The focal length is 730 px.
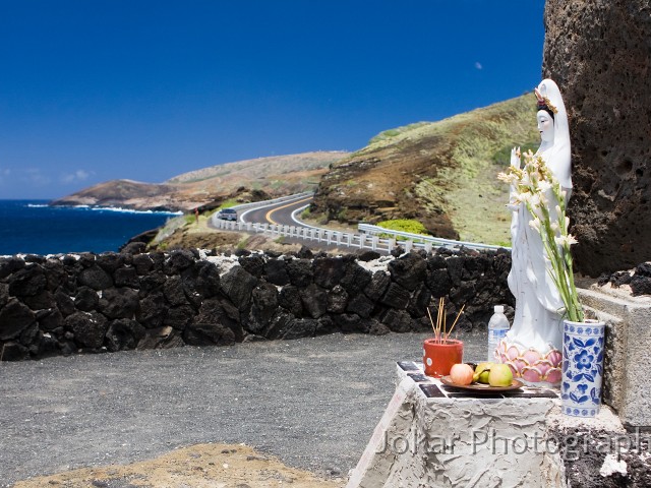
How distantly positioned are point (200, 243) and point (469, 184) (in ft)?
50.3

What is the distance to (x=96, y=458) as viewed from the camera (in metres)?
5.99

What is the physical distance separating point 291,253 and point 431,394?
25.3 ft

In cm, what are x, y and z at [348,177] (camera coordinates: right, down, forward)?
(117, -341, 3753)

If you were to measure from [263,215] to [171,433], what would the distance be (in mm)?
34856

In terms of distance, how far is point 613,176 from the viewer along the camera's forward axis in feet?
14.5

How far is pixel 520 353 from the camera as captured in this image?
4.54 metres

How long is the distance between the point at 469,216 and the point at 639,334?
30.5m

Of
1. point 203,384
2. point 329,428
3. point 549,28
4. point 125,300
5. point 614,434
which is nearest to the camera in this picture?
point 614,434

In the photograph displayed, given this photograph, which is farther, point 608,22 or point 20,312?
point 20,312

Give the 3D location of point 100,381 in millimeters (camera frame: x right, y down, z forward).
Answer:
(-2656, 1625, 8648)

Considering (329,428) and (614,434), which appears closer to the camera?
(614,434)

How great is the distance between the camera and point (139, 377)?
8.88m

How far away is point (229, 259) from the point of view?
36.2 feet

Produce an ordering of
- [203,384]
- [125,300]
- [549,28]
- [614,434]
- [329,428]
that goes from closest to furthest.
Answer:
[614,434] → [549,28] → [329,428] → [203,384] → [125,300]

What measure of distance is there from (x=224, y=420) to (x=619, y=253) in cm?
418

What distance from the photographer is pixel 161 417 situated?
23.7 feet

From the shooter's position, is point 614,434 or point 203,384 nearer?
point 614,434

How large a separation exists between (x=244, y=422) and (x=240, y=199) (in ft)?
156

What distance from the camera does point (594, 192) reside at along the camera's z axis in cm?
461

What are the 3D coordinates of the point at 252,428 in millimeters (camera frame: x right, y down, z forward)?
(-679, 1724, 6852)

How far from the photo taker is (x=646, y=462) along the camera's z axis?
3865 millimetres

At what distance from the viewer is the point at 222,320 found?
424 inches
